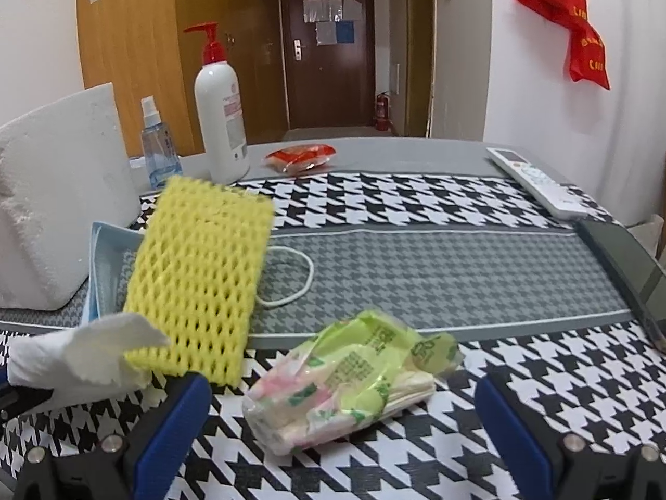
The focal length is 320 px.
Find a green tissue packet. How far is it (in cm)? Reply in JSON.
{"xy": [346, 387], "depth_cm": 11.7}
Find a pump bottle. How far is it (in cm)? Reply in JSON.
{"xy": [221, 121], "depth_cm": 29.9}
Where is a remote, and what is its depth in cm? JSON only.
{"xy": [539, 182], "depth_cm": 29.7}
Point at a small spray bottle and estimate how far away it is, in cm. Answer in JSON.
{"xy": [159, 148], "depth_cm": 34.0}
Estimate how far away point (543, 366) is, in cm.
14.7
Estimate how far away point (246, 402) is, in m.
0.12
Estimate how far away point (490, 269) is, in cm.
21.3
